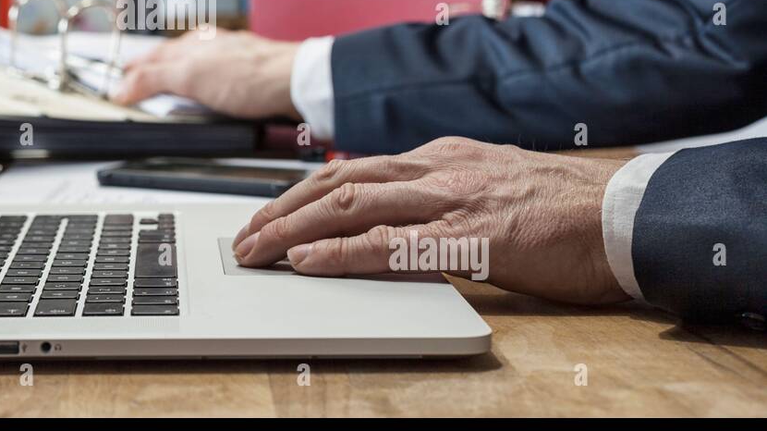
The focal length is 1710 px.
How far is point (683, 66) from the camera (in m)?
0.941
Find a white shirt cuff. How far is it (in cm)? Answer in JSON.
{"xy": [624, 216], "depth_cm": 67.5}
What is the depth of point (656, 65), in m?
0.949
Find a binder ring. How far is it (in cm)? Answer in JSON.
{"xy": [15, 32], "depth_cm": 118.8}
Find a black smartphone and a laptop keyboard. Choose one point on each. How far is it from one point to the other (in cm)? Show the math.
Black smartphone: pixel (201, 177), depth ≈ 90.5 cm
Laptop keyboard: pixel (56, 268), depth ≈ 68.9 cm
Difference across the image ≈ 6.7 cm
Depth difference = 90.5 - 68.9 = 21.6 cm
Distance = √(difference across the image² + depth difference²) = √(6.7² + 21.6²) = 22.6 cm
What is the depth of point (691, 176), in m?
0.674
